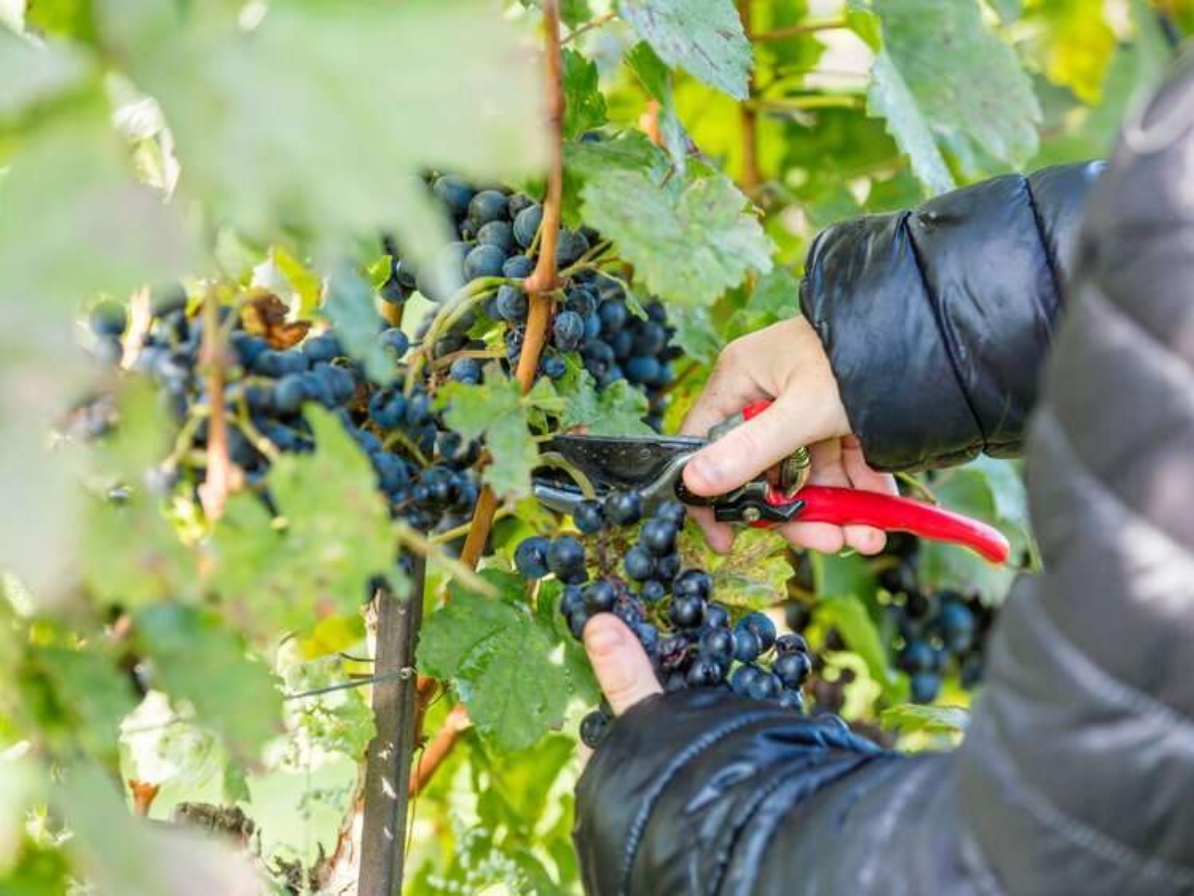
Q: How much further away from here is the pruning shears seen at [754, 495] than point [27, 396]?
A: About 315 millimetres
Q: How much further away from here is point [402, 421] than point [1172, 118]?
A: About 168 millimetres
Q: Is the grape bunch seen at [282, 399] at less than 2000 millimetres from the camera? Write 1 for yes and 0 for no.
A: 1
Q: Distance of the grape bunch seen at [282, 399] relative to the pruning shears seen at [754, 495]?
A: About 266 millimetres
Q: Let me know the depth of point [265, 362].
A: About 772 millimetres
